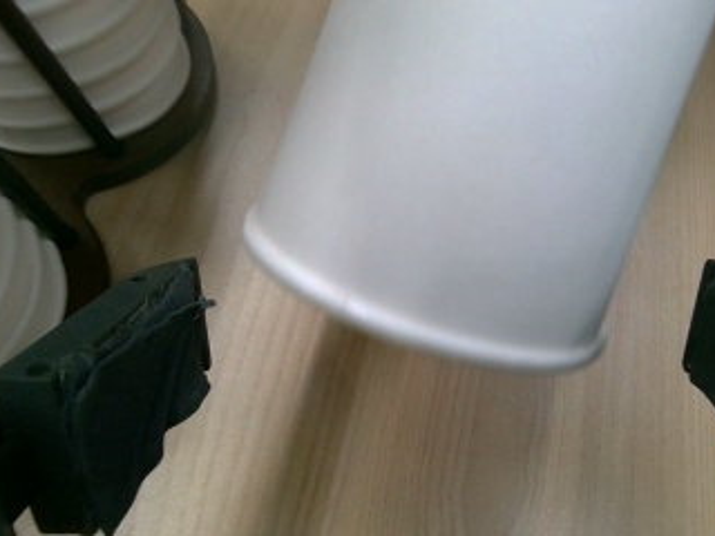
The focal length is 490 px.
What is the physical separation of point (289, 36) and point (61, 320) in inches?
6.08

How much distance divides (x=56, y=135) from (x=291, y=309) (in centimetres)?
10.0

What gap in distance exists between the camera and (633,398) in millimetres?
178

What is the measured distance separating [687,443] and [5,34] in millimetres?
256

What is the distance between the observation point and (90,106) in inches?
6.52

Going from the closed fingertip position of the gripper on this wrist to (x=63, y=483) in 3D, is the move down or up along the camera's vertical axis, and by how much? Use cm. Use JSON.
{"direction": "down", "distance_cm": 2.3}

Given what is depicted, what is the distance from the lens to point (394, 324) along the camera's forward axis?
0.321 feet

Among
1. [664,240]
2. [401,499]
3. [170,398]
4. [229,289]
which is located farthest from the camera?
[664,240]

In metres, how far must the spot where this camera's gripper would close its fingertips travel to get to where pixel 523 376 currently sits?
0.089

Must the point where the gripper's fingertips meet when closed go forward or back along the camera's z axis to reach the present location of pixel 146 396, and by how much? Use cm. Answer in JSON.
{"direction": "back", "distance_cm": 3.8}

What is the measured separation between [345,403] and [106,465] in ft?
0.365

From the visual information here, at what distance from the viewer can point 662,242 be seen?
204 mm

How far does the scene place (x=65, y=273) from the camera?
0.167 m

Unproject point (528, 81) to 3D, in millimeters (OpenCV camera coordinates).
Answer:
(29, -32, 81)

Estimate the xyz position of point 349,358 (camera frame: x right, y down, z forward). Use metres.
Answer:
(-0.002, 0.033, 0.176)

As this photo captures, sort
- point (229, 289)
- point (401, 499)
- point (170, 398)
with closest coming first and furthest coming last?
point (170, 398), point (401, 499), point (229, 289)

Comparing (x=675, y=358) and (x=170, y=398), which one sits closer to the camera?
(x=170, y=398)

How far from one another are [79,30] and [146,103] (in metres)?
0.038

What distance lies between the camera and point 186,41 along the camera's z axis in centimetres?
20.7

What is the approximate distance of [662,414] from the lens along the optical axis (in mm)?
177

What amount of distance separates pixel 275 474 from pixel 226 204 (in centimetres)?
10.1

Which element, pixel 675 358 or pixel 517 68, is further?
pixel 675 358

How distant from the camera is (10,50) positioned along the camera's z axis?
0.460 feet

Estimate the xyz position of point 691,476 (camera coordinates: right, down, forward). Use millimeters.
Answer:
(124, 78, 169)

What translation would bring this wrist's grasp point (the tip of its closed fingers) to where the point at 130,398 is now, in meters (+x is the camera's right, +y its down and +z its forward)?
(-0.050, 0.016, -0.042)

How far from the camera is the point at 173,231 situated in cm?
18.8

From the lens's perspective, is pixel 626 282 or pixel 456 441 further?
pixel 626 282
